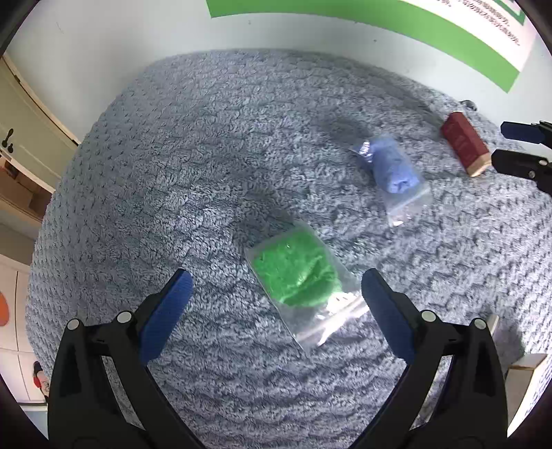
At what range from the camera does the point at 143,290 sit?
15.4 cm

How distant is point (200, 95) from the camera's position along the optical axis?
0.780 ft

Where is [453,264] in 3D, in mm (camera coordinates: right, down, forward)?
(152, 41, 132)

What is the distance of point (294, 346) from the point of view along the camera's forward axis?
129 mm

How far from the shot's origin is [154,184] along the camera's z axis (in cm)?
19.2

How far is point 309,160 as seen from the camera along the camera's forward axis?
0.590 feet

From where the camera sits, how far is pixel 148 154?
210 mm

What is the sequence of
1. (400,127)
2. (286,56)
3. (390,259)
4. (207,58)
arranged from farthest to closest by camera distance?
(207,58) > (286,56) > (400,127) > (390,259)

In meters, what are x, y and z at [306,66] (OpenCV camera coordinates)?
(0.040, -0.207, 0.238)

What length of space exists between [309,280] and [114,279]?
0.188m

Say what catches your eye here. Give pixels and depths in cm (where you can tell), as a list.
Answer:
- blue-grey fluffy blanket [173, 179]: 19.0 cm
- red box [463, 143]

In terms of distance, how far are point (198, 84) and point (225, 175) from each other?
7.11 inches

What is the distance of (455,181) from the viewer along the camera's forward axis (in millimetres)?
157

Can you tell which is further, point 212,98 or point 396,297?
point 212,98

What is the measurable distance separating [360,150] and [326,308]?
0.129m

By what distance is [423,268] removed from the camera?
136mm

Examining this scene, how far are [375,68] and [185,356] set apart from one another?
405 mm
